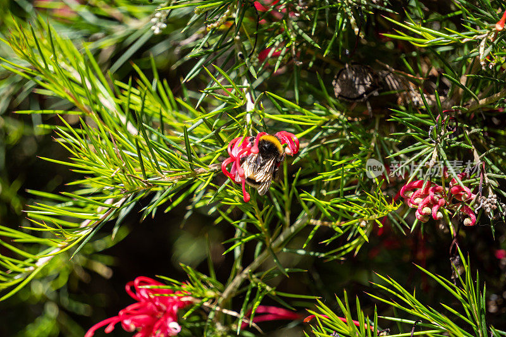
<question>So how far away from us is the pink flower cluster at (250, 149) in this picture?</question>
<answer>around 22.3 cm</answer>
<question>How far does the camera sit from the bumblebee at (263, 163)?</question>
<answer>around 22.2 cm</answer>
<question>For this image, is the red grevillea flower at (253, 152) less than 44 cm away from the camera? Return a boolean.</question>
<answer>true</answer>
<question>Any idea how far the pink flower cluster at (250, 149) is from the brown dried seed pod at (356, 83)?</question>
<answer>around 6.4 cm</answer>
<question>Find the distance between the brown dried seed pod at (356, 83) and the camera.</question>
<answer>around 26.1 cm</answer>
